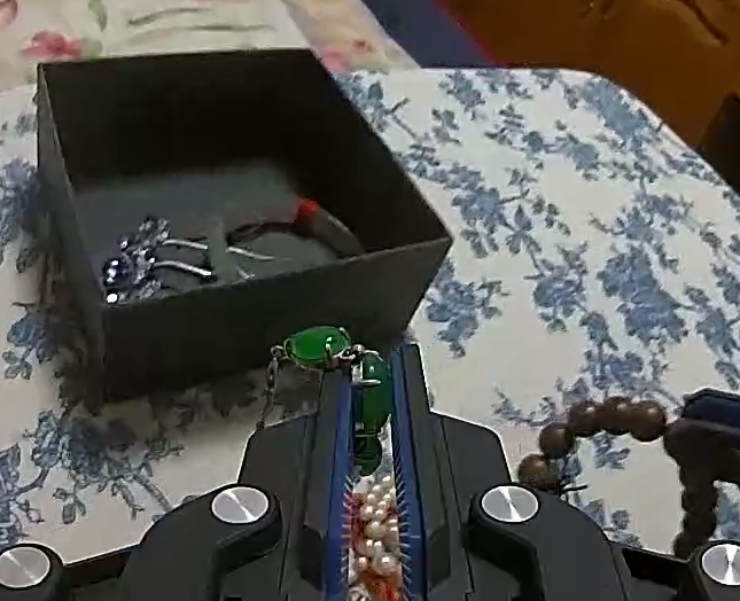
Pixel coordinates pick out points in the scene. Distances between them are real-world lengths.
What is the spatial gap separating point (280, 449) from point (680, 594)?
57mm

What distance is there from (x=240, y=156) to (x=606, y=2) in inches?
55.21

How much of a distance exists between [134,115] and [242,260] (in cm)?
8.0

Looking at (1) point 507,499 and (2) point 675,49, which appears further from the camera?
(2) point 675,49

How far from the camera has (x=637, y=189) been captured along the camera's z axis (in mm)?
427

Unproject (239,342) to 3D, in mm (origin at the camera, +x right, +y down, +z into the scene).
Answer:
(-44, 15, 238)

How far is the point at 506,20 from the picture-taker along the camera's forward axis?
1.703 meters

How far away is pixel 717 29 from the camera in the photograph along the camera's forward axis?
124.2 cm

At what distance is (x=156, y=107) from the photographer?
29.0cm

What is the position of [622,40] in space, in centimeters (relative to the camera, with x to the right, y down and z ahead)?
(56.9, -56.6, 143.0)

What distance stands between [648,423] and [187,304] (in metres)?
0.150

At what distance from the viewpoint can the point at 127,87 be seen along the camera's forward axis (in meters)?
0.275

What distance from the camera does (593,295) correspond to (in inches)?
13.59

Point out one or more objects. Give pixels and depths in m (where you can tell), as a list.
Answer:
- green-stone chain [320,346]
- black box [249,318]: 0.230 m
- beads [605,427]

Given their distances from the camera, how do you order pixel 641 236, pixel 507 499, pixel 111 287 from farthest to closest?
pixel 641 236 > pixel 111 287 > pixel 507 499

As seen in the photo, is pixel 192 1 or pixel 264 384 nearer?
pixel 264 384

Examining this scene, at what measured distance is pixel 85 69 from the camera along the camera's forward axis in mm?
259

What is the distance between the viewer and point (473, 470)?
0.307 ft
